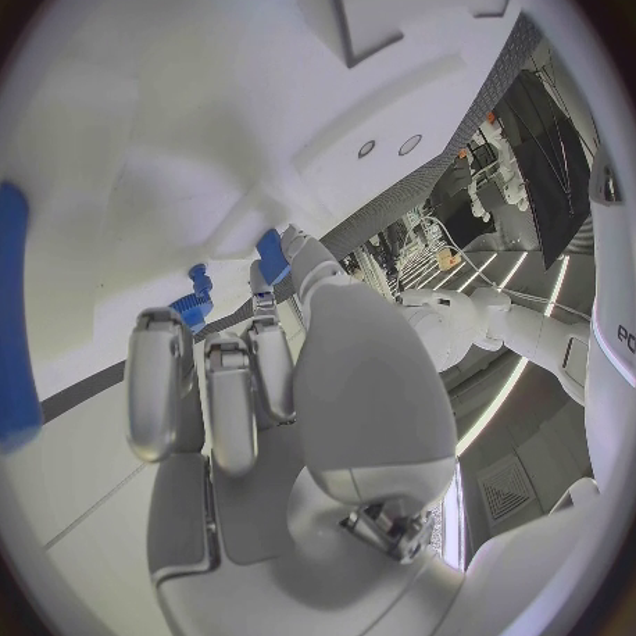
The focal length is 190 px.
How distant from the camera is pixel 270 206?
107 millimetres

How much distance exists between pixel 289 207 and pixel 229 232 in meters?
0.04

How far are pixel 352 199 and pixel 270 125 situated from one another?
0.13 m

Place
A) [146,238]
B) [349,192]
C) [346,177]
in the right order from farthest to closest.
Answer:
[349,192] > [346,177] > [146,238]

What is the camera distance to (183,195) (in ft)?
0.20

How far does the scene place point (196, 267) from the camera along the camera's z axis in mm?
115

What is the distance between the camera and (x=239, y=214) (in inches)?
3.78

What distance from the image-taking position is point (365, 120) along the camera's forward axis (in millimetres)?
76

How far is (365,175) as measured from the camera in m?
0.14

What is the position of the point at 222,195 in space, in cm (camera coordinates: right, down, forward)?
(-4.6, -4.9, 7.8)

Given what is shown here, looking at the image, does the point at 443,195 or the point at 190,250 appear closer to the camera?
the point at 190,250

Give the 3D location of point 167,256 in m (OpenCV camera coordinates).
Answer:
(-0.085, -0.028, 0.083)

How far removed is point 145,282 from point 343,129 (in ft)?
0.44

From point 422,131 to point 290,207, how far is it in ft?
0.39

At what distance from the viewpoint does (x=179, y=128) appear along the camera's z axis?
37mm

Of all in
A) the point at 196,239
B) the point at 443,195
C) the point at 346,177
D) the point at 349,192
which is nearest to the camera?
the point at 196,239

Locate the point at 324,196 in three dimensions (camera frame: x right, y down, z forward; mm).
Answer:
(6, -77, 137)

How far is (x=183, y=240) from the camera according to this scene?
85 mm

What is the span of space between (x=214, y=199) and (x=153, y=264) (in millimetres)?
47

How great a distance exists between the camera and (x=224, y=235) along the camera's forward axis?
0.10m

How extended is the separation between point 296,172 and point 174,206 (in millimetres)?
67

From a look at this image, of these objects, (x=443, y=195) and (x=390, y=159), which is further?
(x=443, y=195)

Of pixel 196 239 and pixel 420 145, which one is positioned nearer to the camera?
pixel 196 239
